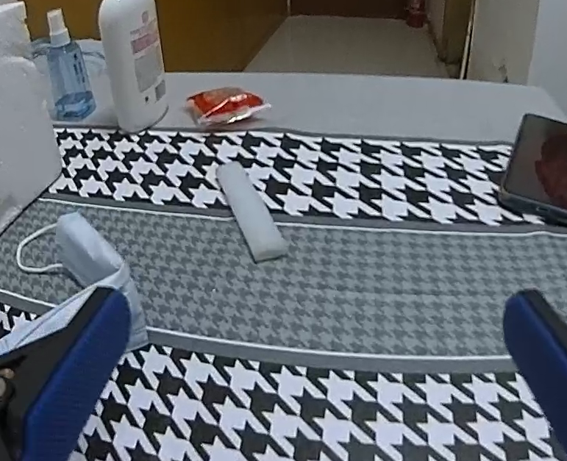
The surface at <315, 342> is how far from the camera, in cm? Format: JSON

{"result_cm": 24.1}

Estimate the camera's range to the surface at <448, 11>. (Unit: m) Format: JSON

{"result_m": 2.424}

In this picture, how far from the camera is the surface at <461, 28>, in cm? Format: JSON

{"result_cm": 242.5}

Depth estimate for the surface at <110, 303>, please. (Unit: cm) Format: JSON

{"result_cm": 10.4}

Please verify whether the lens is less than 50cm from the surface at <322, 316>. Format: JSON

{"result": true}

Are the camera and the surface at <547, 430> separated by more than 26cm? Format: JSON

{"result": false}

